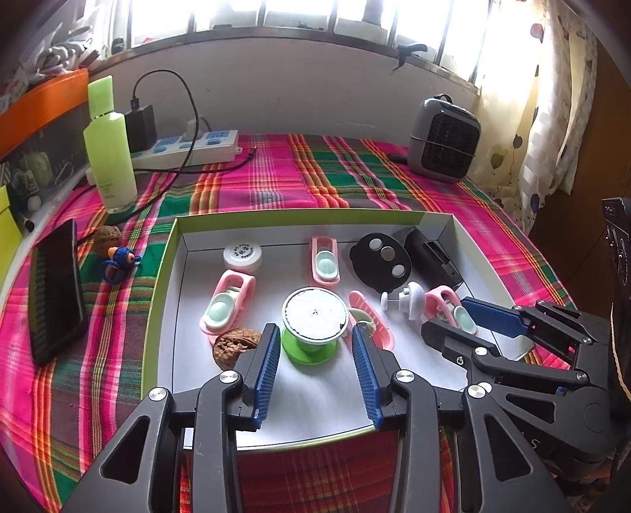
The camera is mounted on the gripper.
Q1. What's the camera's distance to the surface at (319, 194)?
A. 258 mm
B. 406 mm
A1. A

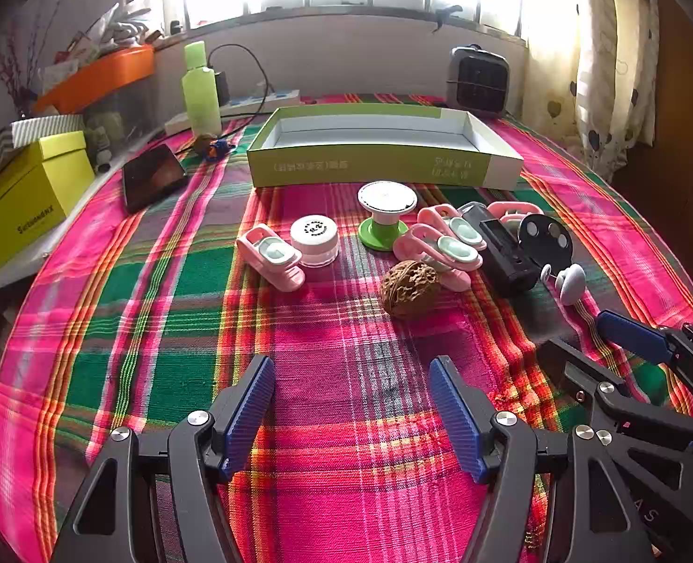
Q2. What's the camera's distance to the surface at (312, 49)?
A. 260 mm
B. 74 mm
C. 139 mm
D. 487 mm
A2. D

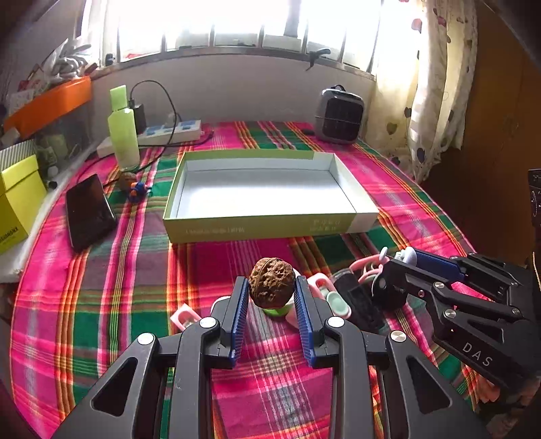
Q3. What's the camera's distance to the surface at (105, 226)?
A. 278 mm
B. 197 mm
C. 140 mm
A3. B

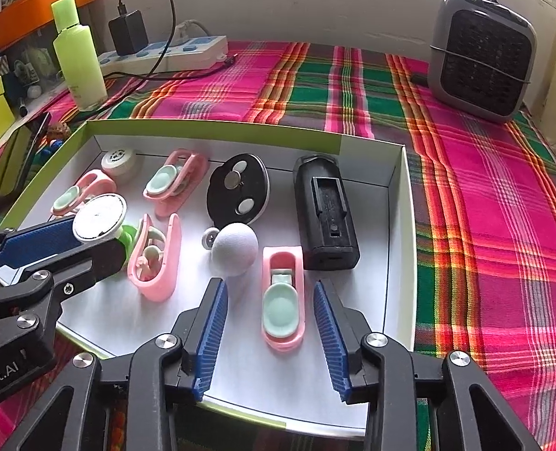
Q4. What's the camera's distance to the surface at (210, 238)?
A. 103 mm
B. 212 mm
C. 304 mm
D. 148 mm
A4. D

